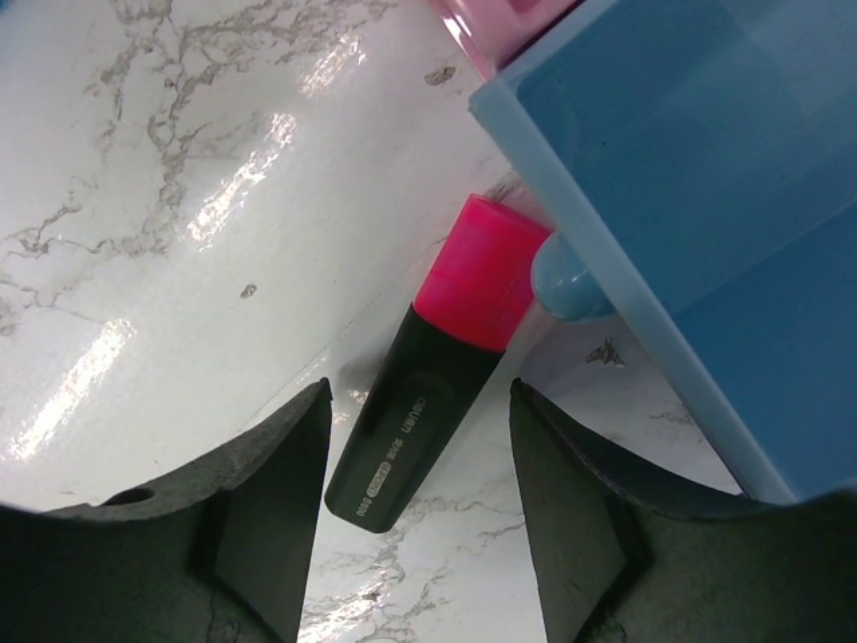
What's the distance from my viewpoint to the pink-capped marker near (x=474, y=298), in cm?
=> 12.9 centimetres
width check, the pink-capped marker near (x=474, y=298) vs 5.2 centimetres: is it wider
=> no
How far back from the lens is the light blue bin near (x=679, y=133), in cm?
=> 12.1 centimetres
